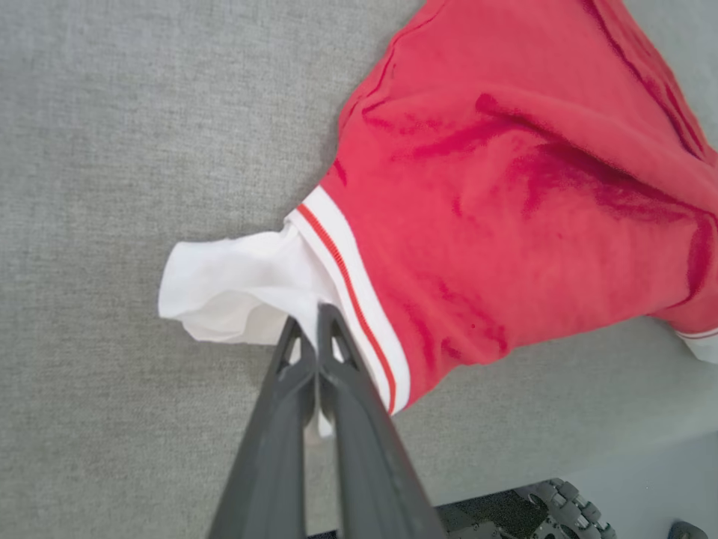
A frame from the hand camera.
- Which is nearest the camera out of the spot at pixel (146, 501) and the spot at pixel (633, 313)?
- The spot at pixel (146, 501).
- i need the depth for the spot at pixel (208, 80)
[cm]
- 14.6 cm.
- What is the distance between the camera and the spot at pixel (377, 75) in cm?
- 17.1 cm.
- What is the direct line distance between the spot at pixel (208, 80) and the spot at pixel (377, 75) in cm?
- 7.5 cm.
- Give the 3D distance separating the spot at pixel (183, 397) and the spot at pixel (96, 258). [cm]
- 6.4 cm.
